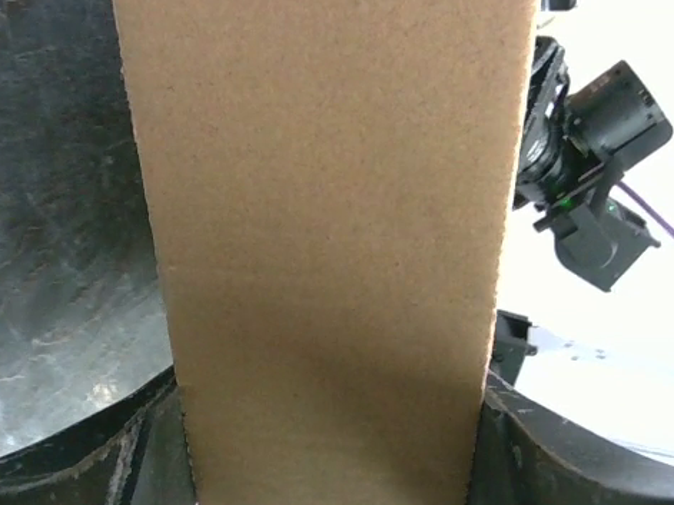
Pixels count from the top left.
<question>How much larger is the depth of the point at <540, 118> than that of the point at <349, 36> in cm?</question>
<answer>By about 31.3 cm.</answer>
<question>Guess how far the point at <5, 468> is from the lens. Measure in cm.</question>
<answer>Close to 7.0 cm.</answer>
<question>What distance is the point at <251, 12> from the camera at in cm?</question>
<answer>About 8.0 cm from the camera.</answer>
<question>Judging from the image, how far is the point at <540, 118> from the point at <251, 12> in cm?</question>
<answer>Roughly 35.4 cm.</answer>
